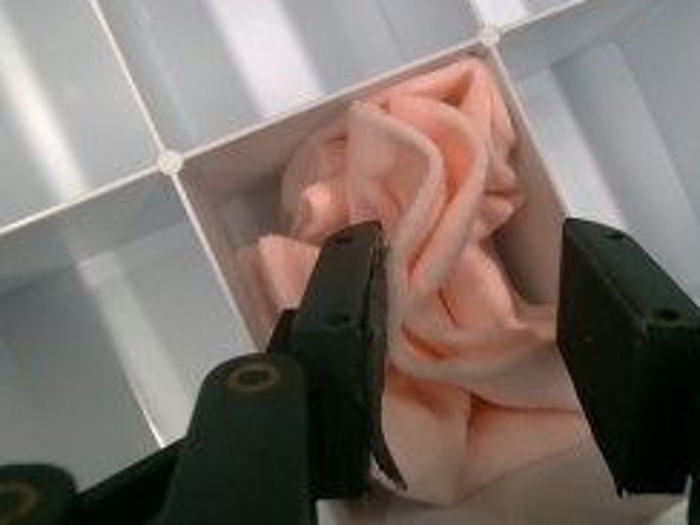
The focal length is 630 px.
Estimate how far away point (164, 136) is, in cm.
11.1
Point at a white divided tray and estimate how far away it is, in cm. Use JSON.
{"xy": [50, 285], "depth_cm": 14.4}
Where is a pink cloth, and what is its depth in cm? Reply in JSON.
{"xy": [405, 167], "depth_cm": 10.8}
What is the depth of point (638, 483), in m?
0.069
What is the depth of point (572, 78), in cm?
17.3
